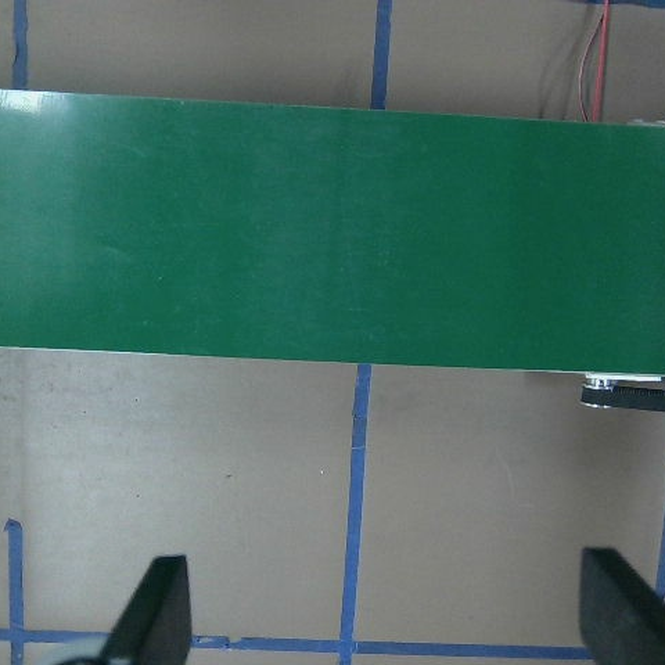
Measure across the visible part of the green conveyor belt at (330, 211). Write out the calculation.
Physical size ~ 14.5 cm
Edge pixels: (323, 359), (335, 110)
Size in pixels = sqrt((335 - 323)**2 + (359 - 110)**2) = 249 px
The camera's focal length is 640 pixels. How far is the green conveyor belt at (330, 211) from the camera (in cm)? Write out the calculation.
Distance = focal length * physical size / size in pixels = 640 * 14.5 / 249 = 37.3 cm
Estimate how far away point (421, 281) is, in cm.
38.4
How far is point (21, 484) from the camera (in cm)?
46.5
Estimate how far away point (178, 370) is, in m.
0.46
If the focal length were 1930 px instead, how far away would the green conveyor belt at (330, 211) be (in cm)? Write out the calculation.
Distance = focal length * physical size / size in pixels = 1930 * 14.5 / 249 = 112.4 cm
